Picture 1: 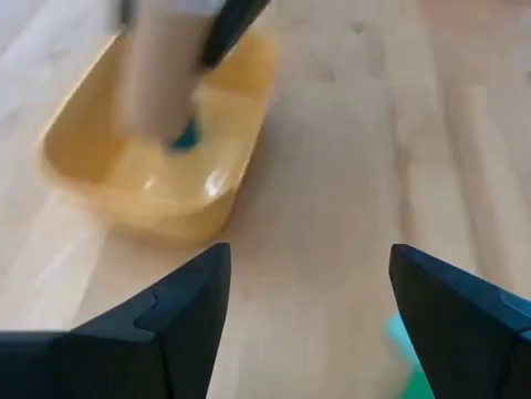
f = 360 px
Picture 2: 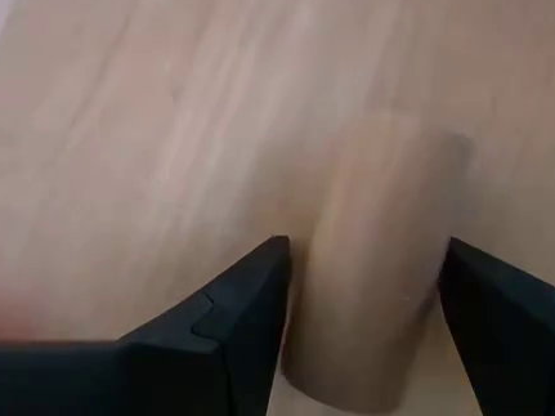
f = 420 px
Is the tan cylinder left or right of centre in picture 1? Left.
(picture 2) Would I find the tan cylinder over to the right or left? Right.
